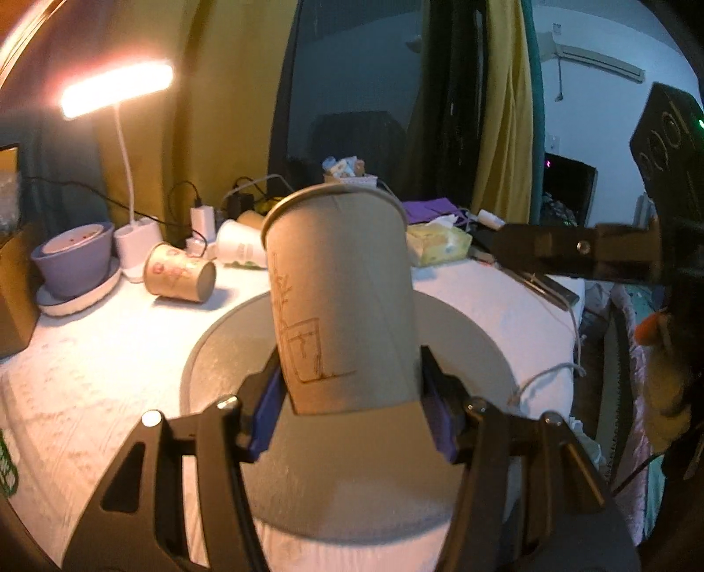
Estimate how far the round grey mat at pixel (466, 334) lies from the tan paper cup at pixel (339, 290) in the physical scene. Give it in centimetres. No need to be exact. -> 24 cm
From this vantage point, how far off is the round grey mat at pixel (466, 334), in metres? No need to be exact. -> 0.28 m
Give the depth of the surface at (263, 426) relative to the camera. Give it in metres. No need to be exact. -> 0.07 m
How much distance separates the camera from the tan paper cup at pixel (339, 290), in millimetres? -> 92 mm
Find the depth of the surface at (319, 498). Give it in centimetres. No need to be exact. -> 13 cm
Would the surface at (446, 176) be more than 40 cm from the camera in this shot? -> yes
